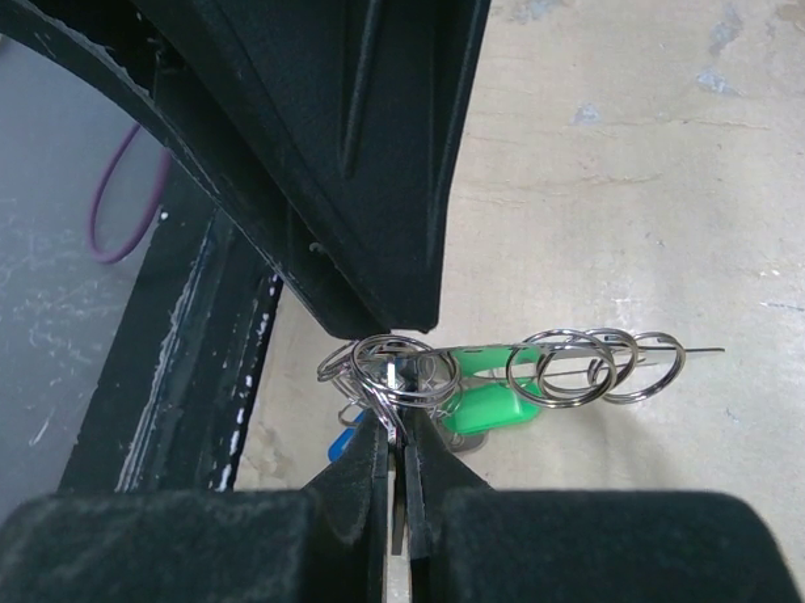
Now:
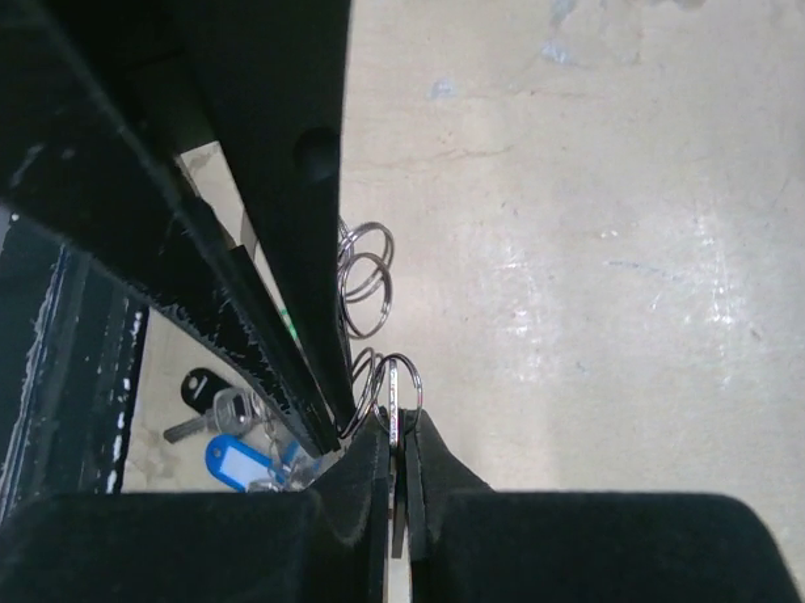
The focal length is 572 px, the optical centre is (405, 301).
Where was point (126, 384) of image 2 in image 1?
[248, 382]
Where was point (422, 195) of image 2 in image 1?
[560, 220]
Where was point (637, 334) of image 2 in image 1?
[801, 385]
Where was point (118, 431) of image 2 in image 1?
[236, 426]
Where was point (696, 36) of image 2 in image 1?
out of view
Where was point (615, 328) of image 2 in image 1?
[773, 375]
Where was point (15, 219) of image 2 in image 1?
[164, 217]
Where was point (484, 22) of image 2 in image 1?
[635, 50]
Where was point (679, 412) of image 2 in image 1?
out of view
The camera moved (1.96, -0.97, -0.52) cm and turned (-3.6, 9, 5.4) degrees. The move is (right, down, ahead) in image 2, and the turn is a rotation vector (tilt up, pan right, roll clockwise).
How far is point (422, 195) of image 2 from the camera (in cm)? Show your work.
In image 1: (560, 220)
Lens distortion: small
With the camera's turn undone = (560, 220) rotated by (3.6, -9, -5.4) degrees = (458, 176)
Shift in x = 458 - 422 = 36 px
Pixels from centre = 458 - 405 = 53 px
Depth = (focal length * move right - pixels from centre * move ahead) / shift = (572 * 1.96 - 53 * (-0.52)) / 36 = (1121.12 - (-27.56)) / 36 = 1148.68 / 36 = 31.9 cm
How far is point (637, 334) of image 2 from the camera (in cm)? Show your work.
In image 1: (801, 385)
Lens distortion: small
With the camera's turn undone = (801, 385) rotated by (3.6, -9, -5.4) degrees = (683, 313)
Shift in x = 683 - 637 = 46 px
Pixels from centre = 683 - 405 = 278 px
Depth = (focal length * move right - pixels from centre * move ahead) / shift = (572 * 1.96 - 278 * (-0.52)) / 46 = (1121.12 - (-144.56)) / 46 = 1265.68 / 46 = 27.5 cm
